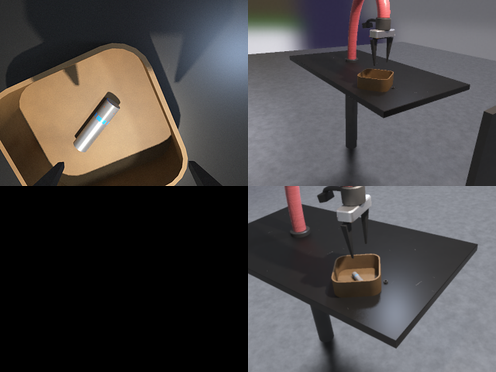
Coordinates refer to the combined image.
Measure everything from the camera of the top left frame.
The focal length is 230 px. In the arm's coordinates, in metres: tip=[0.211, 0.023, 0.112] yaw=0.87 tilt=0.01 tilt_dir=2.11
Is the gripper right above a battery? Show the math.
Battery: pixel (96, 125)
Going straight down, the gripper lands at: (125, 121)
Offset right in the image ≈ -0.032 m
Offset up in the image ≈ 0.002 m
Image right, in the arm's axes = (cos(yaw), sin(yaw)) = (cos(0.87), sin(0.87)) = (0.645, 0.764)
Image up, in the arm's axes = (-sin(yaw), cos(yaw)) = (-0.764, 0.645)
Move = offset right · image right + offset up · image up = -0.032 · (0.645, 0.764) + 0.002 · (-0.764, 0.645) = (-0.022, -0.023) m
Goal = tip + move = (0.211, 0.023) + (-0.022, -0.023) = (0.189, 0.000) m
Length of the move = √((-0.022)² + (-0.023)²) = 0.032 m
Lined up (within 0.02 m)? 0.032 ≥ 0.02, so no
